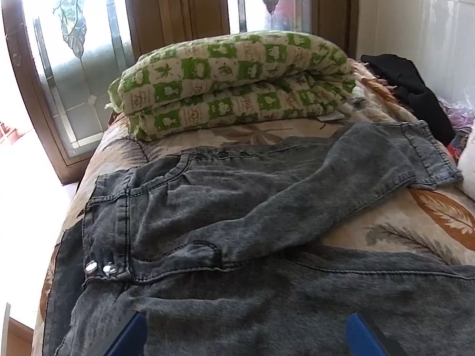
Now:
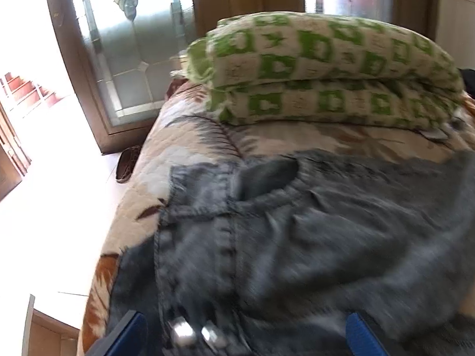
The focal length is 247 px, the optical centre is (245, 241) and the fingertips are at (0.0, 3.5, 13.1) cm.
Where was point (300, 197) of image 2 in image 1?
[173, 178]
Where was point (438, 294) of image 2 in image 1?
[280, 225]
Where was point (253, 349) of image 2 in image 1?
[133, 275]
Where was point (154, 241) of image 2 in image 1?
[82, 221]
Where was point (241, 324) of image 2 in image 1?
[128, 261]
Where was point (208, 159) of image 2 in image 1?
[125, 168]
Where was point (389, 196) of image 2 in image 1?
[259, 168]
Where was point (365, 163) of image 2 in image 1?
[243, 149]
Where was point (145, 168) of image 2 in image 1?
[86, 182]
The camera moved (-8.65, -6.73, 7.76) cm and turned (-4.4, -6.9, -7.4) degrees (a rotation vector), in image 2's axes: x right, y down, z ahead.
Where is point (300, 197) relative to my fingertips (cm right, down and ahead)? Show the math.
Same point in image 1: (173, 178)
Lens distortion: too large to triangulate
Depth by eye: about 20.3 cm
Right of the camera: about 4.6 cm
Down from the camera: about -3.8 cm
From the fingertips = (right, down, depth) - fingertips = (4.6, -3.8, 20.3) - (0.0, 3.5, 13.1) = (4.6, -7.3, 7.2) cm
Between the fingers? no
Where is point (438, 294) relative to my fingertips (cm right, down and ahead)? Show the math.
Same point in image 1: (280, 225)
Lens distortion: too large to triangulate
Depth by eye: about 14.2 cm
Right of the camera: about 14.7 cm
Down from the camera: about 4.0 cm
From the fingertips = (right, down, depth) - fingertips = (14.7, 4.0, 14.2) - (0.0, 3.5, 13.1) = (14.7, 0.5, 1.1) cm
Between the fingers? no
